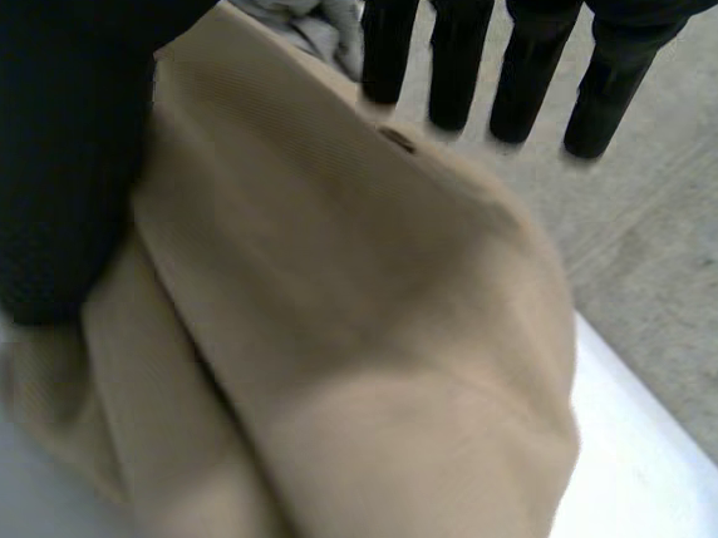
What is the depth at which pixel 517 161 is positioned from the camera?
0.716 m

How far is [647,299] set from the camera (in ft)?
1.992

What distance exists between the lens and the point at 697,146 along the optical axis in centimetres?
58.9

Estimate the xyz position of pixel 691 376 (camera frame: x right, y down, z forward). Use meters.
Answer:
(0.397, 0.129, 0.574)

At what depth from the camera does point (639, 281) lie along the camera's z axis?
61.3 centimetres

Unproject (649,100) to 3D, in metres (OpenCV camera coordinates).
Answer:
(0.372, -0.215, 0.623)

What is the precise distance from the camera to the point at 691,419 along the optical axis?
57.0 cm

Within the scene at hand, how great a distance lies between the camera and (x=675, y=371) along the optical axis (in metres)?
0.582

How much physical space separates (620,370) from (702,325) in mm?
119

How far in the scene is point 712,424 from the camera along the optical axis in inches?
21.96

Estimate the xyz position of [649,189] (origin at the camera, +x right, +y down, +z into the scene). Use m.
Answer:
(0.368, -0.100, 0.615)

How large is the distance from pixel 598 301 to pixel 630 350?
0.073 m

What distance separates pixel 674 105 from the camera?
0.607 meters

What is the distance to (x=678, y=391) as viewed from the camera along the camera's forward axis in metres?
0.580

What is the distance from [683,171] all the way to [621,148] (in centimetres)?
7.8
